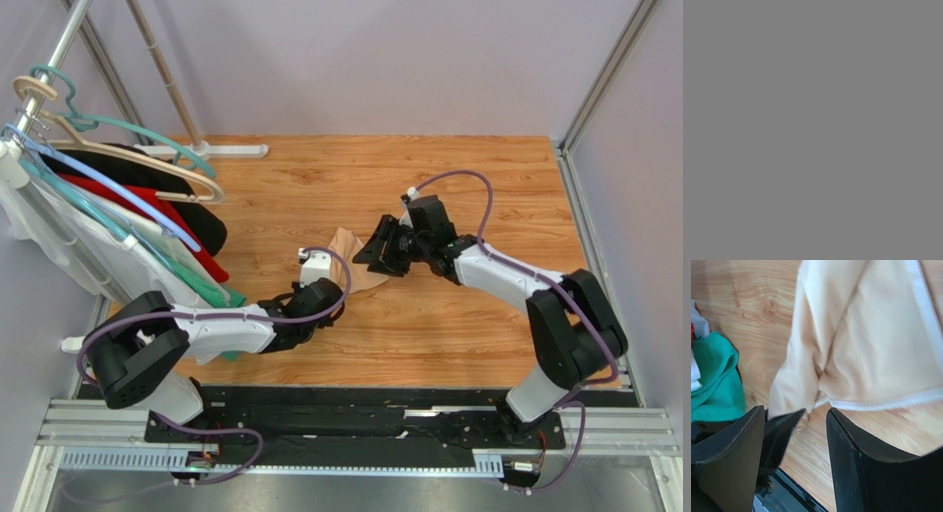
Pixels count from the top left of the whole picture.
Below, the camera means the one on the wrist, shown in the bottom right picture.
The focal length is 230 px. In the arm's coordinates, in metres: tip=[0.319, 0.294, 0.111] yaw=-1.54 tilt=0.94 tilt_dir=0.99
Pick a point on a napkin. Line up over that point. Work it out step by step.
Napkin: at (874, 339)
Where the gripper would land: (872, 376)
Gap right in the picture ≈ -0.003 m
Gap up in the picture ≈ 0.033 m
Picture right, in the arm's axes = (cos(yaw), sin(yaw)) = (cos(-1.54), sin(-1.54)) = (0.031, -1.000)
Picture up, in the arm's axes = (-sin(yaw), cos(yaw)) = (1.000, 0.031)
Move = gap right × picture right + gap up × picture up = -0.003 × (0.031, -1.000) + 0.033 × (1.000, 0.031) = (0.033, 0.004) m
Target = tip + move = (0.319, 0.294) + (0.033, 0.004) = (0.352, 0.298) m
Length of the move = √(0.033² + 0.004²) = 0.033 m
Already lined up (within 0.02 m)? 0.033 ≥ 0.02, so no
